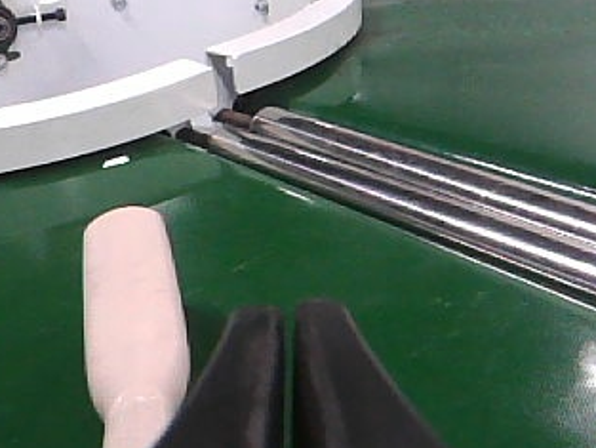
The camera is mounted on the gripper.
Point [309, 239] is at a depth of 522 millimeters.
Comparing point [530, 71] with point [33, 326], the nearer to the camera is point [33, 326].
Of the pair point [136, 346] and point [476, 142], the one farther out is point [476, 142].
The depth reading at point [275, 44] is 731 millimeters.
